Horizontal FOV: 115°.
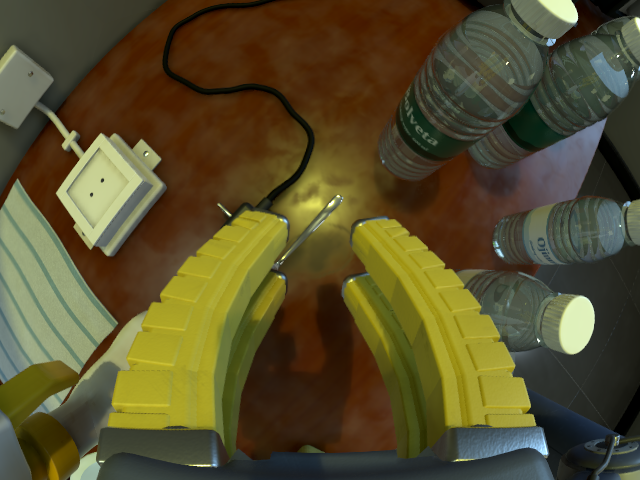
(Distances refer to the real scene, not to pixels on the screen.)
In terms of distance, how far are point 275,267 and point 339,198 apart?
0.092 meters

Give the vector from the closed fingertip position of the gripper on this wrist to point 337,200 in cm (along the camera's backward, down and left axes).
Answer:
(-16.7, -4.8, -1.8)

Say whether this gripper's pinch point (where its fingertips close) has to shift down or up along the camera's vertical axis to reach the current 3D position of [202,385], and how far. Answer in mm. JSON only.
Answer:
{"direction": "down", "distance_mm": 22}

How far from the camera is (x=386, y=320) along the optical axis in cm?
12.6

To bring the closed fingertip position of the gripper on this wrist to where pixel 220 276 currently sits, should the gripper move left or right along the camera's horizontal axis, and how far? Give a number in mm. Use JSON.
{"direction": "left", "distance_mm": 29}

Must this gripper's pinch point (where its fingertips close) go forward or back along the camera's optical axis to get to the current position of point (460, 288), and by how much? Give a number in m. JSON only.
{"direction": "back", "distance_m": 0.047}

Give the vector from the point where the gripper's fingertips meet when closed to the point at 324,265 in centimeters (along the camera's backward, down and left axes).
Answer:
(-16.4, 1.5, -0.6)

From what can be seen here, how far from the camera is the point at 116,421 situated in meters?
0.048

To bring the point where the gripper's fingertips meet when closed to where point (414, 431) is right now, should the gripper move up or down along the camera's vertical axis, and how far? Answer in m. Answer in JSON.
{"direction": "down", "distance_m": 0.050}

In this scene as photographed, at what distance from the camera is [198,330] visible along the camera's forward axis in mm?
75

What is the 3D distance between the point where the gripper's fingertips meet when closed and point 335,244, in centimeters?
16.7

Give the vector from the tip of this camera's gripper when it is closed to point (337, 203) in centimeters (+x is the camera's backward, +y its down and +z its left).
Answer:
(-16.7, -4.6, -1.8)

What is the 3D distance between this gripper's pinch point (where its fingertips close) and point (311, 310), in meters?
0.171

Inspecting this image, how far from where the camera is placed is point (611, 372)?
1113 mm

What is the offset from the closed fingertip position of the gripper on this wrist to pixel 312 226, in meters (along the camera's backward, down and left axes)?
(-0.160, -0.023, 0.006)

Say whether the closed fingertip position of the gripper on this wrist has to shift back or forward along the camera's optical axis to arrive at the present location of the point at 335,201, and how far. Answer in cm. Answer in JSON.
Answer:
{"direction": "forward", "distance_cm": 16.7}

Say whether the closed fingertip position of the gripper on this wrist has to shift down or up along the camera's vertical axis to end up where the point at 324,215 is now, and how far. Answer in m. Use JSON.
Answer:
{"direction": "up", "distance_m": 0.033}

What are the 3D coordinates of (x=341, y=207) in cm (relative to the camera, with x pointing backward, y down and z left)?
(-31.6, -3.2, -2.1)
